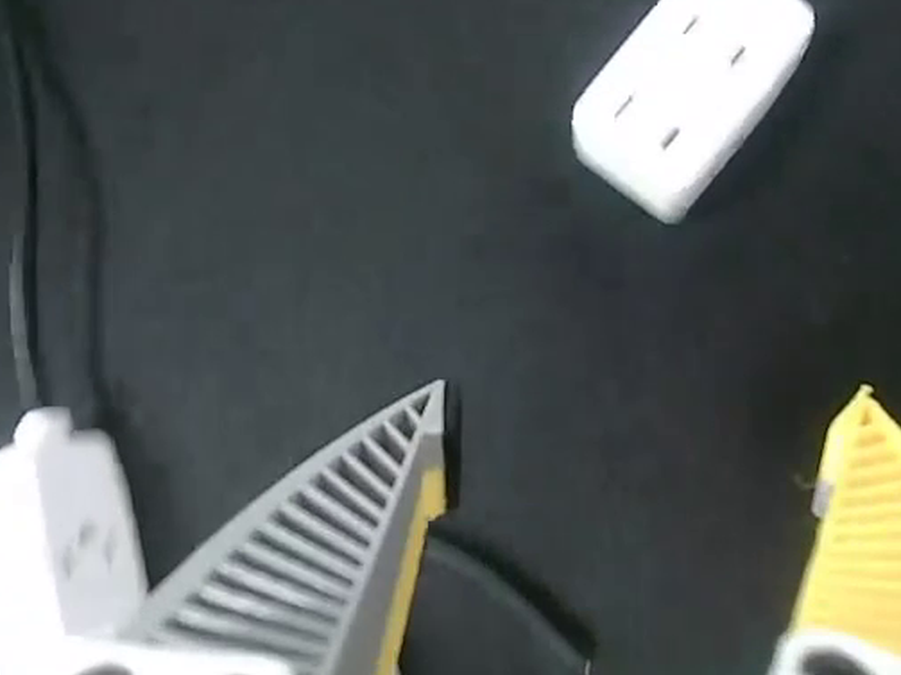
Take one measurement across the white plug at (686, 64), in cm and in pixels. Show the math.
Actual span ≈ 3.1 cm
Opposite edges: (638, 26), (757, 121)
Span in pixels = √((757 − 638)² + (121 − 26)²) = 152 px
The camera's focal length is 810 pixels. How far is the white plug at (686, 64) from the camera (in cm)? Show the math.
Distance = focal length × actual span / span in pixels = 810 × 3.1 / 152 = 16.5 cm
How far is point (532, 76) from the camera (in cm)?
19.2
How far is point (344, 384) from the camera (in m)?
0.196
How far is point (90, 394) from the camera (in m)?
0.214
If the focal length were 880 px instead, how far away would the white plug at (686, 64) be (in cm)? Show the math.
Distance = focal length × actual span / span in pixels = 880 × 3.1 / 152 = 17.9 cm
